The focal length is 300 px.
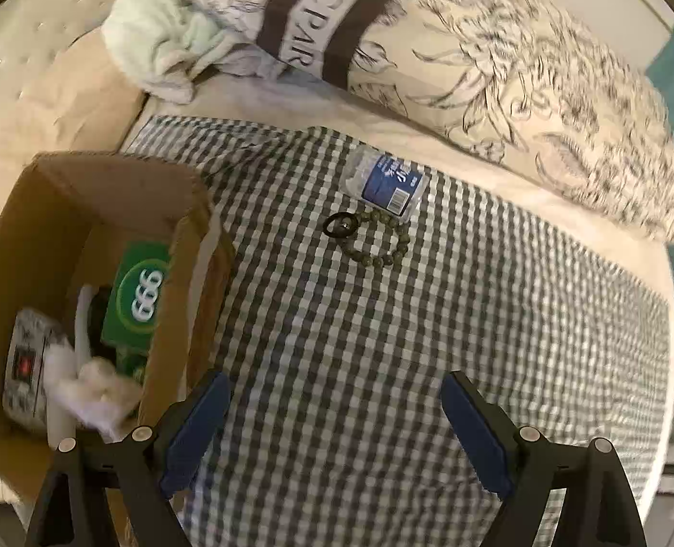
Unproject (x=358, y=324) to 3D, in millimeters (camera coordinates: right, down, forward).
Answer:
(21, 50, 291)

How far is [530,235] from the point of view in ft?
1.160

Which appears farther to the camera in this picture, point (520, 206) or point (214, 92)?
point (214, 92)

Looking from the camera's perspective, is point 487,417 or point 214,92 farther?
point 214,92

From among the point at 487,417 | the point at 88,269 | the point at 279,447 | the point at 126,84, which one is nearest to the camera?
the point at 487,417

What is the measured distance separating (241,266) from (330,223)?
0.357 feet

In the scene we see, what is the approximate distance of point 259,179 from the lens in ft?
1.108

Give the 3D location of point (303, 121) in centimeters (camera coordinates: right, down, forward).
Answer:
(-4.8, -22.3, 39.1)

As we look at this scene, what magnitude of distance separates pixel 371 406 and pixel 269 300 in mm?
145

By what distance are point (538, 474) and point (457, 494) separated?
0.891ft

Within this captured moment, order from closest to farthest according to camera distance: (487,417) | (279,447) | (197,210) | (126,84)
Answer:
(487,417)
(197,210)
(279,447)
(126,84)

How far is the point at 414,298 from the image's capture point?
1.004 ft

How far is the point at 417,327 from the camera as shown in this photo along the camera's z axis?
294 millimetres

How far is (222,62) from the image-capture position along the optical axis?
1.213 ft

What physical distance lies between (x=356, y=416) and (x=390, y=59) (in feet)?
1.299

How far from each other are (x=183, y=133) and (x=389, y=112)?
31.4cm

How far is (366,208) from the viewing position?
0.342 m

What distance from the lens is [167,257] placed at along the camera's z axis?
21.3 cm

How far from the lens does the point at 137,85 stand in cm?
32.5

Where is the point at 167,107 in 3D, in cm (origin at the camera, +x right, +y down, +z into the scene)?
(-28.2, -28.5, 38.1)

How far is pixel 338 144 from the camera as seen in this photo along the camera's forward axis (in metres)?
0.367

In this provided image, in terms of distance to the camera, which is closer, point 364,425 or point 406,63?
point 364,425

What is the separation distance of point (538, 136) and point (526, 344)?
28.5cm
